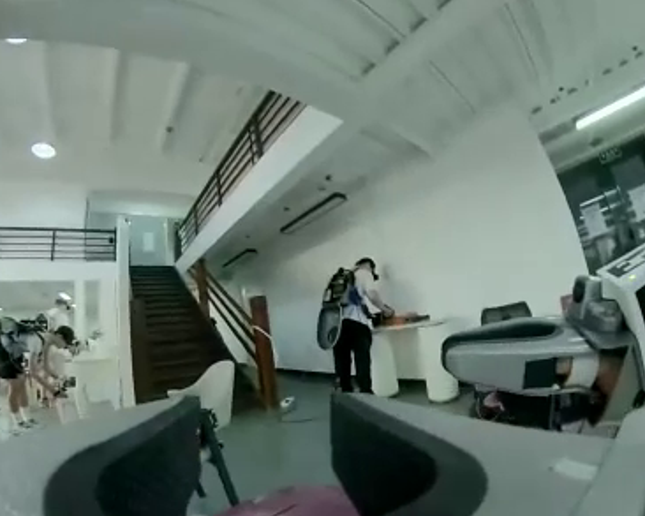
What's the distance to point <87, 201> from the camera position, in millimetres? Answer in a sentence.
In this image, the depth of point <87, 201> is roughly 4198 millimetres.

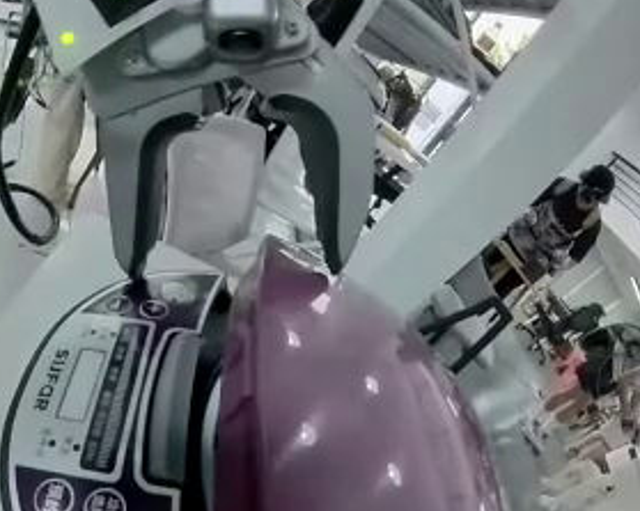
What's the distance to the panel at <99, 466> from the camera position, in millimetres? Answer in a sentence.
In this image, the depth of the panel at <99, 466> is roughly 90 millimetres.

